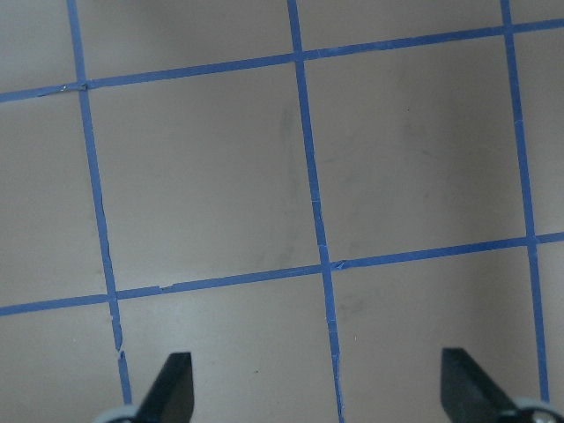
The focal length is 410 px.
true distance the surface at (198,83) to the surface at (96,95) ... 11.4 cm
measured depth of the surface at (122,100) ... 45.2 cm
the surface at (9,258) distance from lens ... 45.9 cm
depth to the surface at (198,83) ... 45.2 cm
the surface at (254,220)–the surface at (122,100) distance ... 19.7 cm
Distance (the surface at (9,258), the surface at (341,343)) ... 38.8 cm
